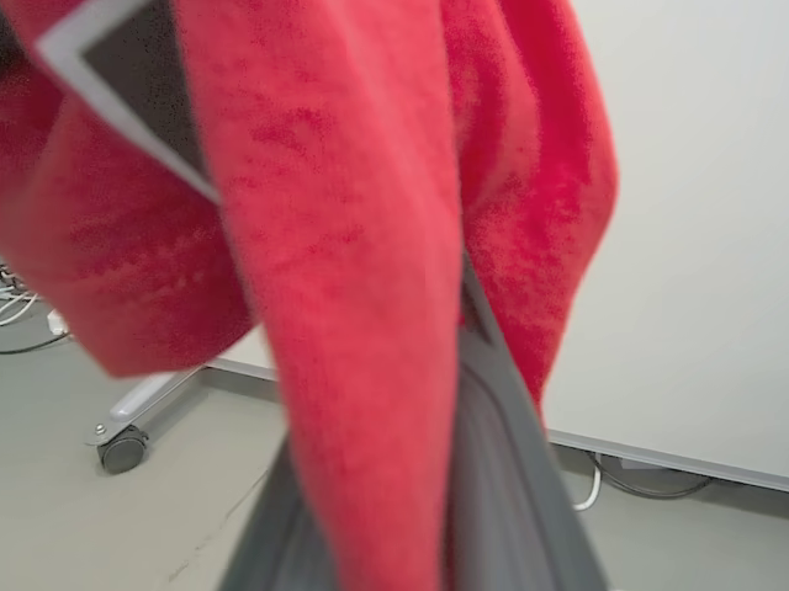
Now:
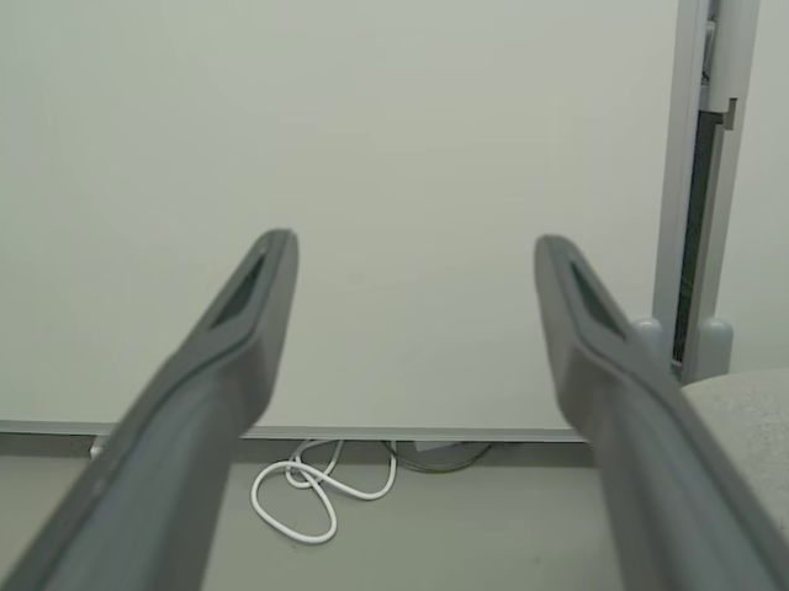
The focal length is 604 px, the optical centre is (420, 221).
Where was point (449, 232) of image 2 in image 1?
[707, 240]
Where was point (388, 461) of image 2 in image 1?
[593, 473]
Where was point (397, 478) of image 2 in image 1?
[601, 493]
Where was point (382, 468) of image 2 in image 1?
[586, 479]
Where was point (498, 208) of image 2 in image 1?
[773, 221]
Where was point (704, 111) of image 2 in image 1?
out of view
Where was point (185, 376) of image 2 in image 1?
on the gripper
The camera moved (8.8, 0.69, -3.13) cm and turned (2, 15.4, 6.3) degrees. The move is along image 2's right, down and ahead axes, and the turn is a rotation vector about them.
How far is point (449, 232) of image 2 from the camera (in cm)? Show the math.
Same point in image 1: (707, 240)
Lens distortion: small
Corrected for the turn = (707, 240) rotated by (-2, -15.4, -6.3) degrees = (529, 238)
Shift in x = 529 − 449 = 80 px
Pixels from centre = 529 − 420 = 109 px
Depth = (focal length × move right − pixels from centre × move ahead) ÷ shift = (604 × 8.8 − 109 × (-3.13)) ÷ 80 = (5315.2 − (-341.17)) ÷ 80 = 5656.37 ÷ 80 = 70.7 cm
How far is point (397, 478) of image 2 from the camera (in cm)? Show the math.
Same point in image 1: (601, 493)
Lens distortion: small
Corrected for the turn = (601, 493) rotated by (-2, -15.4, -6.3) degrees = (464, 493)
Shift in x = 464 − 397 = 67 px
Pixels from centre = 464 − 420 = 44 px
Depth = (focal length × move right − pixels from centre × move ahead) ÷ shift = (604 × 8.8 − 44 × (-3.13)) ÷ 67 = (5315.2 − (-137.72)) ÷ 67 = 5452.92 ÷ 67 = 81.4 cm
